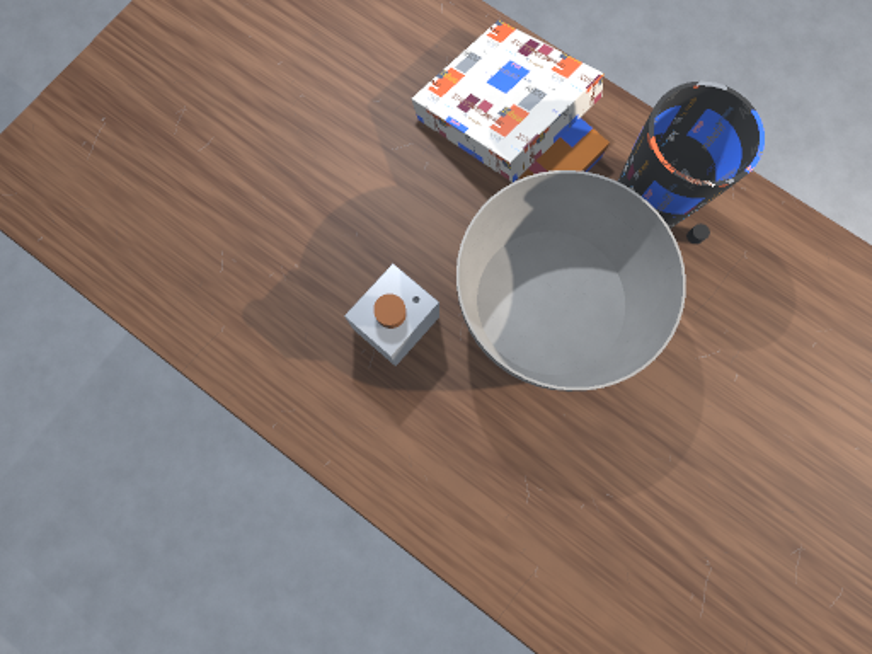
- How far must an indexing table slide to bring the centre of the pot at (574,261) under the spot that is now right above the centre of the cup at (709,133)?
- Approximately 14.6 centimetres.
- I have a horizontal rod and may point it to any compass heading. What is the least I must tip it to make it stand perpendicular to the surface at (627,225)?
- Approximately 13°.
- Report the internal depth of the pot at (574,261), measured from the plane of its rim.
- Approximately 8.2 centimetres.
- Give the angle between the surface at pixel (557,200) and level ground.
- Approximately 76°.
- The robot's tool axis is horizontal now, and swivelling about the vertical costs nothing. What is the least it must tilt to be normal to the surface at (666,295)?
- Approximately 9°.
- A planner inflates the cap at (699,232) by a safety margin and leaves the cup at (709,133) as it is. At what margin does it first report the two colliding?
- Approximately 1.3 centimetres.
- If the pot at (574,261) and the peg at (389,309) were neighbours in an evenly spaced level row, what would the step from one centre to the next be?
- Approximately 15.1 centimetres.
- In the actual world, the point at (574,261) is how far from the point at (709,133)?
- Approximately 15.8 centimetres.
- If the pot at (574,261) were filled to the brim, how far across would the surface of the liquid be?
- Approximately 18.3 centimetres.
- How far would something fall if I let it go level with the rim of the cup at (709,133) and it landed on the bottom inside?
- Approximately 12.4 centimetres.
